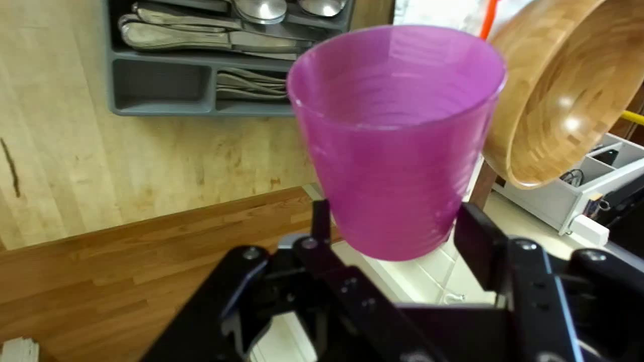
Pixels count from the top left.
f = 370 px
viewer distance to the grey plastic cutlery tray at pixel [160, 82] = 483 millimeters
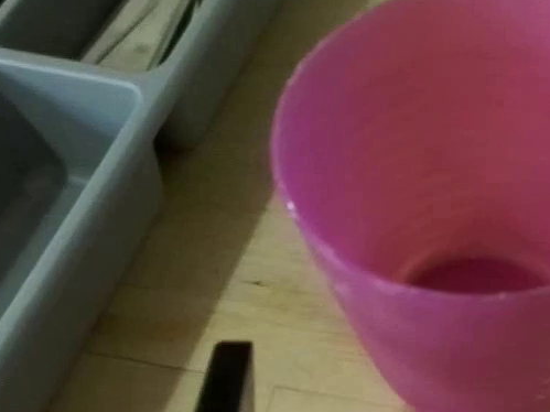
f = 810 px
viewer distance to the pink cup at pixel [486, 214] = 214 millimeters
